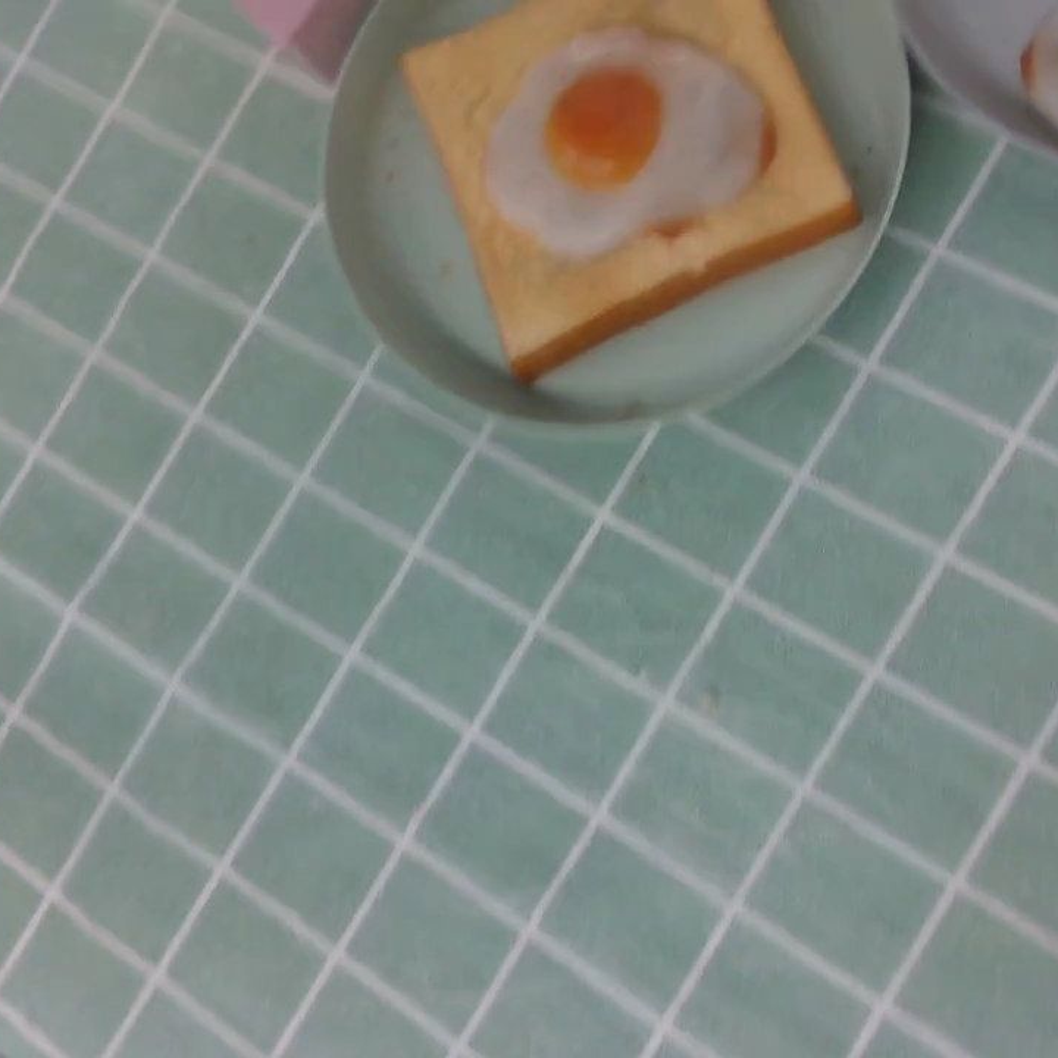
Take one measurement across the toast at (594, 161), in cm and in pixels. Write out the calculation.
Real span ≈ 11.3 cm
Endpoints: (463, 220), (796, 72)
Apparent span = √((796 − 463)² + (220 − 72)²) = 364 px
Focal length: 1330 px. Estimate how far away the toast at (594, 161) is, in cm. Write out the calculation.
Depth = focal length × real span / apparent span = 1330 × 11.3 / 364 = 41.3 cm
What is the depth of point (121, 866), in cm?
44.5
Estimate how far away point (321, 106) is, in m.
0.480
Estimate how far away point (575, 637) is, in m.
0.418
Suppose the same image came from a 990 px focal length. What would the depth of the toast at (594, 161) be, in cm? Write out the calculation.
Depth = focal length × real span / apparent span = 990 × 11.3 / 364 = 30.7 cm
